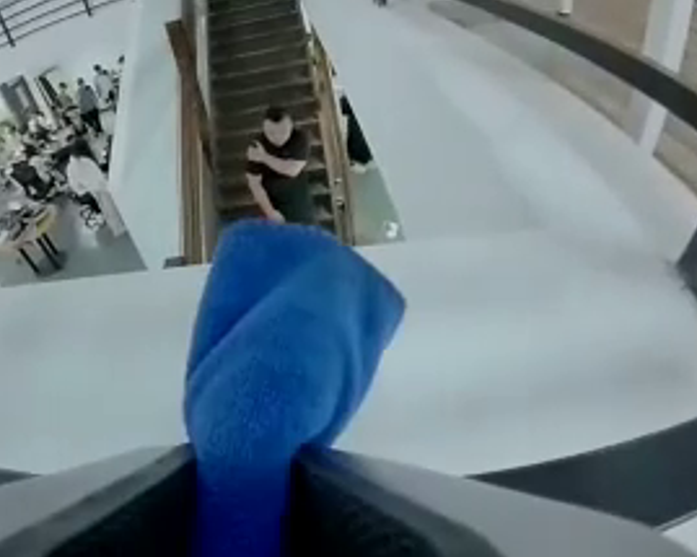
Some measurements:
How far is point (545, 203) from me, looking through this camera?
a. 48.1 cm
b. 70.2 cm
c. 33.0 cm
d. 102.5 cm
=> a
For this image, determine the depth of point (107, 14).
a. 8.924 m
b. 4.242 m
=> b
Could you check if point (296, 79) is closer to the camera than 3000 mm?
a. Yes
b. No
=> b
